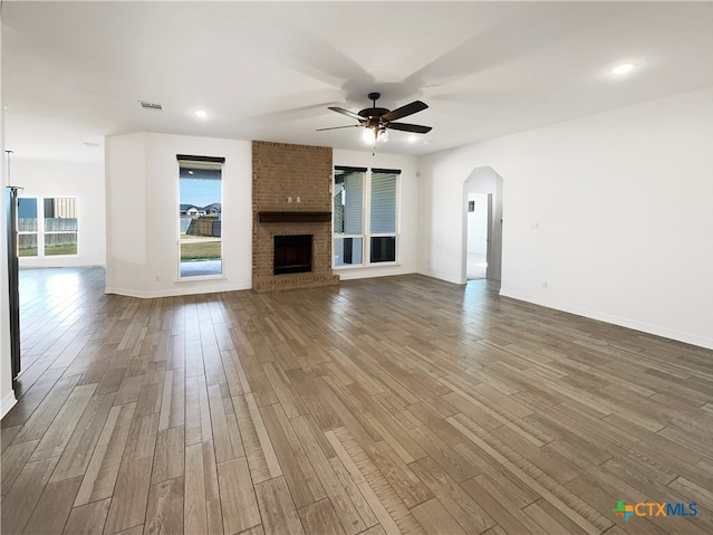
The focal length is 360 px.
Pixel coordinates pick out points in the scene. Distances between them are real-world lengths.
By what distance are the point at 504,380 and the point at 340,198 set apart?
19.4ft

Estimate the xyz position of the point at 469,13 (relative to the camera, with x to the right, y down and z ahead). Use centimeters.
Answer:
(80, -180, 253)

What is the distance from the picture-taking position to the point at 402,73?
11.7 ft

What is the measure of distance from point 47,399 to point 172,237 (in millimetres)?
4185

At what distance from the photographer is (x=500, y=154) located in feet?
21.1

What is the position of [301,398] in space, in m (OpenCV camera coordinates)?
(-0.43, 1.04, 2.83)

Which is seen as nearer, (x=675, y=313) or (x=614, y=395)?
(x=614, y=395)

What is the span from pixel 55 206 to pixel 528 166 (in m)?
11.6

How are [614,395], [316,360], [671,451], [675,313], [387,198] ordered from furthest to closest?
1. [387,198]
2. [675,313]
3. [316,360]
4. [614,395]
5. [671,451]

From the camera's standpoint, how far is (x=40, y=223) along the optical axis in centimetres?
949

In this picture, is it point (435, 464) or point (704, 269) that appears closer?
point (435, 464)

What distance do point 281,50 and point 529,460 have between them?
359 cm

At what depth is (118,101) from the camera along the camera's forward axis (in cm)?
445

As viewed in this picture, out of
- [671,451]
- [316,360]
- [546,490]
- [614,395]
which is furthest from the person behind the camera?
[316,360]

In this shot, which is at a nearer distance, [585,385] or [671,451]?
[671,451]

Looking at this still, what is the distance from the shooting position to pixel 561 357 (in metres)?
3.66

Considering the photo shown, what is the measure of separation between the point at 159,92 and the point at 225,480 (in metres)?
4.18

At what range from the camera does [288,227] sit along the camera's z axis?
284 inches

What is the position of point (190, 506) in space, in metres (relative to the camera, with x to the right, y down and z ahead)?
(-0.81, 1.17, 1.75)

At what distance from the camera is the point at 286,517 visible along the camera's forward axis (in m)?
1.69

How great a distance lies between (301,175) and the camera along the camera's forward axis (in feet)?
23.8

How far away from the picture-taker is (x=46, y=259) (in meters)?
9.55

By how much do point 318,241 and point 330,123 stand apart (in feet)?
8.72
